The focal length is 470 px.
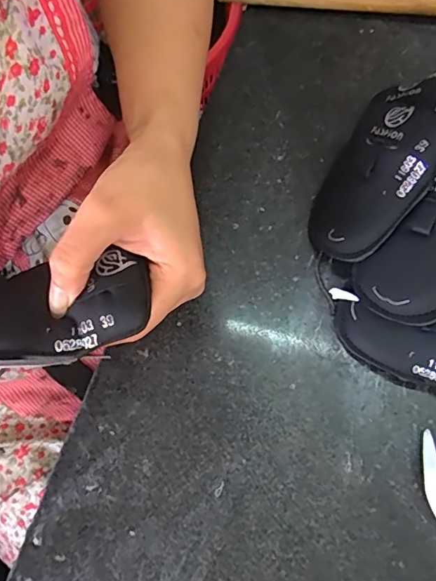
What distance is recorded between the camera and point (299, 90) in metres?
0.36

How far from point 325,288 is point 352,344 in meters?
0.04

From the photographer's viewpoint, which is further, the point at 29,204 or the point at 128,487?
the point at 29,204

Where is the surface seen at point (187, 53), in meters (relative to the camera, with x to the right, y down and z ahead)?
(-0.019, -0.146, 0.287)

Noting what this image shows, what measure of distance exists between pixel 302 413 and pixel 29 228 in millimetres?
213

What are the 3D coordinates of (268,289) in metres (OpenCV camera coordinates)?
(0.033, -0.001, 0.309)

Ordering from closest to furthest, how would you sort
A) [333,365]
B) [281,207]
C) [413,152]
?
[413,152] < [333,365] < [281,207]

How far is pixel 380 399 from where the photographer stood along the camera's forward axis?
0.28 m

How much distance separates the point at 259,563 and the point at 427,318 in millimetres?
164

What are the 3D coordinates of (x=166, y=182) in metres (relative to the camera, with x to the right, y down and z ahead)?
(-0.026, -0.054, 0.234)

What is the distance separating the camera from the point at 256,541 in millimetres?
265

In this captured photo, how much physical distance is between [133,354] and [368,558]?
178 millimetres

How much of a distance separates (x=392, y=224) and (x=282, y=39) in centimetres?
19.6

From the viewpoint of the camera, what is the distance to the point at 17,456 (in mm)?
391

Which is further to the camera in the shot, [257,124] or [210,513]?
[257,124]

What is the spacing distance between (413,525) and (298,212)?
201mm

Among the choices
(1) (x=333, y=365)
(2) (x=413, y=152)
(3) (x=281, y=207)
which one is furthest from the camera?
(3) (x=281, y=207)

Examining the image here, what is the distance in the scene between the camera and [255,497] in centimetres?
27.2

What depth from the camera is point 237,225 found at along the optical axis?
12.77 inches

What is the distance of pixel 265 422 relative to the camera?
0.931 ft

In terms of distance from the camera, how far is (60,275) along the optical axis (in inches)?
8.45

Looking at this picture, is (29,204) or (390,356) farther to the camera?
(29,204)

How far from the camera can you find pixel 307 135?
0.34 metres
